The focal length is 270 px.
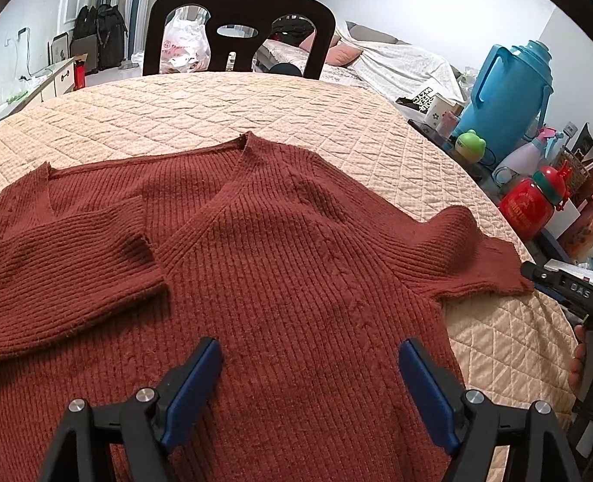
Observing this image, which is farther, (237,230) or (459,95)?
(459,95)

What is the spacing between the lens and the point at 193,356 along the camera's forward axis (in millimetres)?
91

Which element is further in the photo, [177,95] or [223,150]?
[177,95]

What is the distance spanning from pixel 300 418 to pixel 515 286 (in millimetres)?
253

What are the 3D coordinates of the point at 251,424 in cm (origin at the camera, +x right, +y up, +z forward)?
(-2.0, -7.5, 9.1)

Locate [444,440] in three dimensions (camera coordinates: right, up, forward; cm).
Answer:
(4.4, -5.8, 5.3)

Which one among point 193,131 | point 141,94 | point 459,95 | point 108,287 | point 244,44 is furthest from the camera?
point 459,95

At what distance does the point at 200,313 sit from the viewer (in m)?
0.117

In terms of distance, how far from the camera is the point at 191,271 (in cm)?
13.0

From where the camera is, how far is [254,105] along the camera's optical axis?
11.51 inches

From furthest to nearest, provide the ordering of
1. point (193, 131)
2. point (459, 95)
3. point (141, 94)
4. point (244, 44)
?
point (459, 95)
point (244, 44)
point (141, 94)
point (193, 131)

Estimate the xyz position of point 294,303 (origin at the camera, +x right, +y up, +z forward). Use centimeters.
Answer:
(-0.1, -3.2, 13.3)

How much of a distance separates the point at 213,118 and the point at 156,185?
0.127 m

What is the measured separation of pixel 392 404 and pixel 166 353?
11.1cm

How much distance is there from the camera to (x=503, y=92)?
0.365 metres

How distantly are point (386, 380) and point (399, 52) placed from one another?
236.8 cm

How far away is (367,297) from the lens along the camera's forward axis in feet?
0.477

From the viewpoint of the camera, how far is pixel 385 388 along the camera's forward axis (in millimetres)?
112

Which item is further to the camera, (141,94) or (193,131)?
(141,94)

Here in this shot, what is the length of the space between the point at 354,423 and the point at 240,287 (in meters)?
0.087

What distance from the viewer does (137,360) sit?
9.4 centimetres

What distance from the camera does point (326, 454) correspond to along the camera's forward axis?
0.087m

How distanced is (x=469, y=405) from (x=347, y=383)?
0.064 metres
